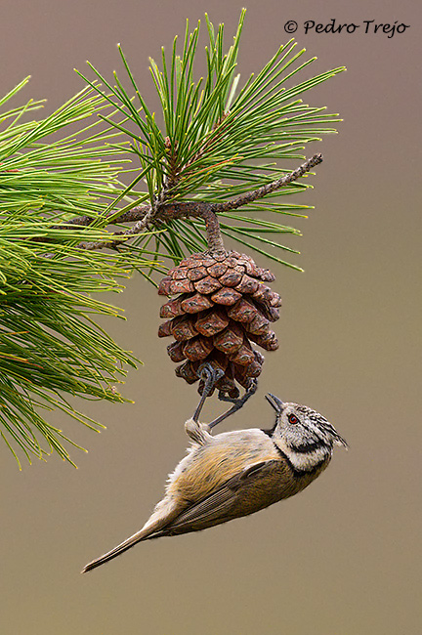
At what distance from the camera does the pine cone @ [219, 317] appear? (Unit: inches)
Roughly 19.3 in
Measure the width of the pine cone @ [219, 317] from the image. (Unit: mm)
Roughly 50 mm
